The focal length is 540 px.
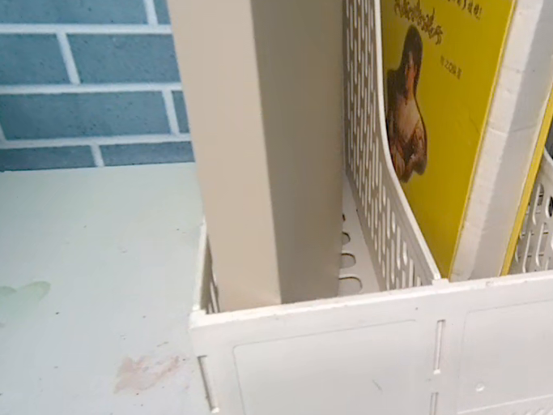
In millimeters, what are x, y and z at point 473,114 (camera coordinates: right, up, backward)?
(90, 40, -238)

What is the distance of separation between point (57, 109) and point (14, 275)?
0.549ft

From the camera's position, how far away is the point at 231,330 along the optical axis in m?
0.18

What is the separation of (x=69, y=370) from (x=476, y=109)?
0.23 metres

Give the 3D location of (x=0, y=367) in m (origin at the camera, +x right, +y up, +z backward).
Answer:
(-0.130, -0.076, -0.316)

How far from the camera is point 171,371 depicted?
0.30 m

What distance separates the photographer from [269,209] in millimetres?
172

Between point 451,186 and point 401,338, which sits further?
point 451,186

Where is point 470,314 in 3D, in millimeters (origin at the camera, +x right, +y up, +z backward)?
(68, -35, -181)

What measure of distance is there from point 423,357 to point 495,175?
0.309 ft

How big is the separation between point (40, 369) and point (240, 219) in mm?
186

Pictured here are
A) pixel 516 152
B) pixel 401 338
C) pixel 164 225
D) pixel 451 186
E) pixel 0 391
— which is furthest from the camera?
pixel 164 225

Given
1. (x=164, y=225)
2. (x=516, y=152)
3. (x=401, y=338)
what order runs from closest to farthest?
(x=401, y=338), (x=516, y=152), (x=164, y=225)

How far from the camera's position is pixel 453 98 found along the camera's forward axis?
0.26 meters

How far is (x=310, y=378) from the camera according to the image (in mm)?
192

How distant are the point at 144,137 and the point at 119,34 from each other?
7.8 centimetres

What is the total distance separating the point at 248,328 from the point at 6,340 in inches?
7.75

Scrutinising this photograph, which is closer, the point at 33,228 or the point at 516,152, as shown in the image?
the point at 516,152

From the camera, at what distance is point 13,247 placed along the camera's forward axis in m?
0.41

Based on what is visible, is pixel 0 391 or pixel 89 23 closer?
pixel 0 391

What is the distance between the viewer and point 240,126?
0.16m

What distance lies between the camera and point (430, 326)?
182mm

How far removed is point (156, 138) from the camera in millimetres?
509
